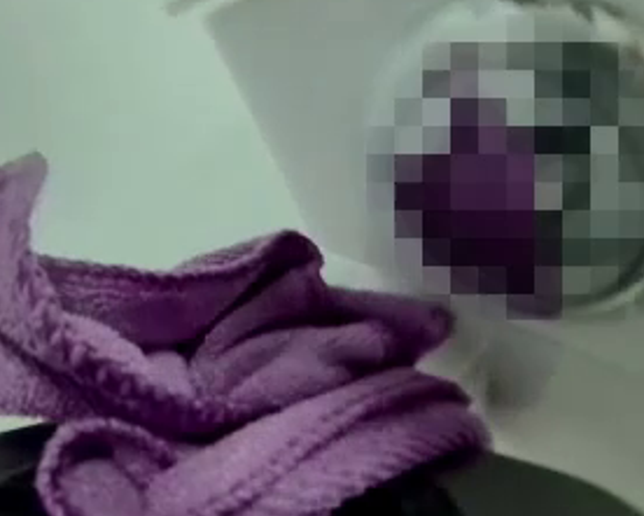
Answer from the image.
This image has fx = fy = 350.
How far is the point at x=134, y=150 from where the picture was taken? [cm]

~28.3 centimetres

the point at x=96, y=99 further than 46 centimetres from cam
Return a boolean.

False

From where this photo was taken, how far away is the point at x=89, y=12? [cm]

~21.5 centimetres

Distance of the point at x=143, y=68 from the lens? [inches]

~10.4 inches

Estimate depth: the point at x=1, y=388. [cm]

~5.2 centimetres

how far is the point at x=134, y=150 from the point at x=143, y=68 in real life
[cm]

~7.8 centimetres

